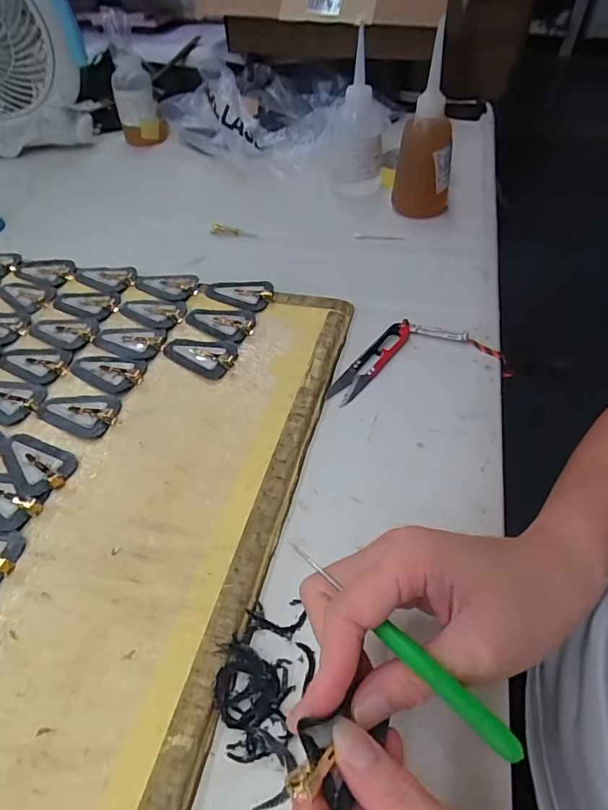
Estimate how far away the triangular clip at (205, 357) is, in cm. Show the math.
Opposite edges: (163, 352), (237, 357)
Physical span: about 6.5 cm
Span in the image = sqrt((237 - 163)^2 + (357 - 352)^2) = 74 px
Focal length: about 470 px
Distance = focal length * physical span / span in the image = 470 * 6.5 / 74 = 41.3 cm
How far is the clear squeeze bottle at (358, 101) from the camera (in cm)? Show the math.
Opposite edges: (359, 24), (355, 196)
Physical span: about 20.6 cm
Span in the image = sqrt((359 - 355)^2 + (196 - 24)^2) = 172 px
Distance = focal length * physical span / span in the image = 470 * 20.6 / 172 = 56.3 cm
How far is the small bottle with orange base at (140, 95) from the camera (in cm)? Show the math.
Opposite edges: (119, 51), (151, 146)
Physical span: about 15.1 cm
Span in the image = sqrt((151 - 119)^2 + (146 - 51)^2) = 100 px
Distance = focal length * physical span / span in the image = 470 * 15.1 / 100 = 71.0 cm
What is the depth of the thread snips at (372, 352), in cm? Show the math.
Opposite edges: (327, 400), (407, 320)
Physical span: about 9.6 cm
Span in the image = sqrt((407 - 327)^2 + (400 - 320)^2) = 113 px
Distance = focal length * physical span / span in the image = 470 * 9.6 / 113 = 39.9 cm
